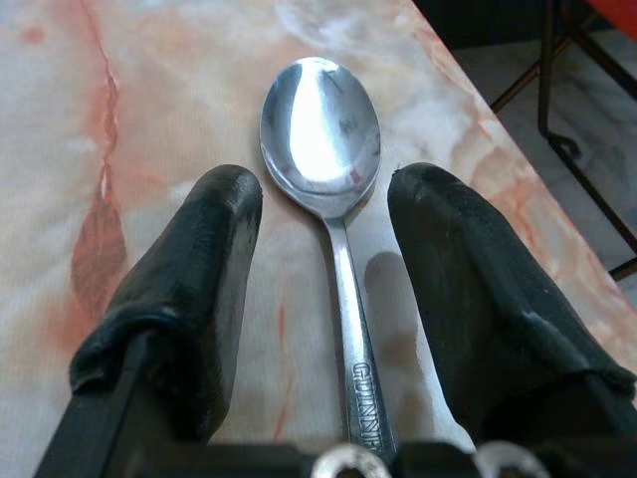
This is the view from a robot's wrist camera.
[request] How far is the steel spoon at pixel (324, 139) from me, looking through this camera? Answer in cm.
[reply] That's 13.4 cm.
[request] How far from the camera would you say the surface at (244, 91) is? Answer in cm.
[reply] 15.4 cm.
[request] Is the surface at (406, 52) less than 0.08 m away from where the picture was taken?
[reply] No.
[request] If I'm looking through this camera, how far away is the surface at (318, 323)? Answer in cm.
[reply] 10.5 cm from the camera.
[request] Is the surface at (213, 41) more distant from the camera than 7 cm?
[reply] Yes.
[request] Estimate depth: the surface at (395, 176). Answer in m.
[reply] 0.098 m from the camera.
